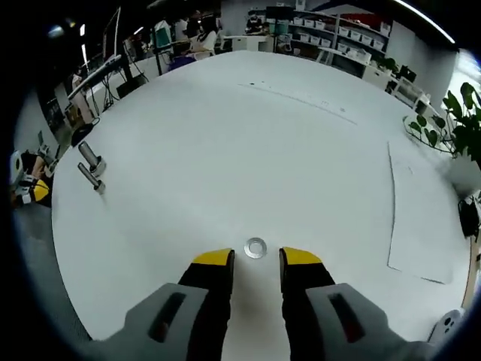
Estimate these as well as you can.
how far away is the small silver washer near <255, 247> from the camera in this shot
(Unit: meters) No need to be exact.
The camera is 0.13 meters from the small silver washer near <255, 247>.
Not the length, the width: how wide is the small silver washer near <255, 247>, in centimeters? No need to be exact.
Close to 2 centimeters.
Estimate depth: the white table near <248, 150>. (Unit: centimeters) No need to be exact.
The depth is 20 centimeters.
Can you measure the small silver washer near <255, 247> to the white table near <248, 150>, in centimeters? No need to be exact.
Roughly 12 centimeters in a straight line.
